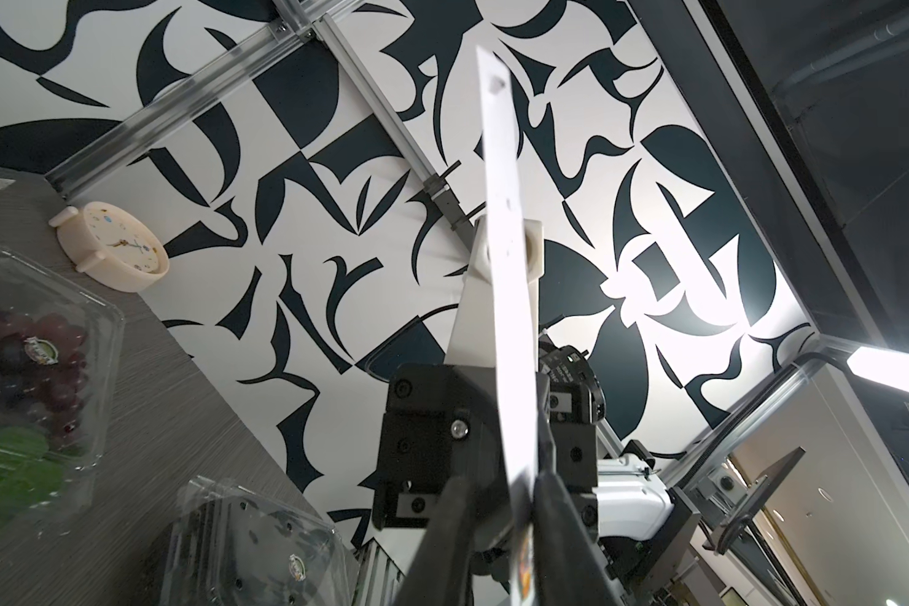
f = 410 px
For alignment with the small round label @ <41, 352>, is a rightward move of the end effector required? Write 1 for yes and 0 for no. -> 0
If I'm looking through this camera, how far away is the small round label @ <41, 352>? -> 32.6 centimetres
